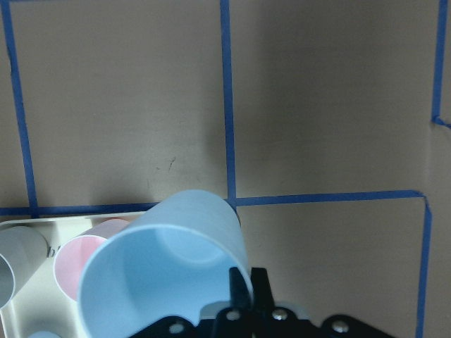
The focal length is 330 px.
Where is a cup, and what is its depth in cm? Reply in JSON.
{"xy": [165, 267], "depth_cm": 20.3}
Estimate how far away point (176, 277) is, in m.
0.20
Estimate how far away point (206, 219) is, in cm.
15.7
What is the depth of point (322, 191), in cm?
39.1
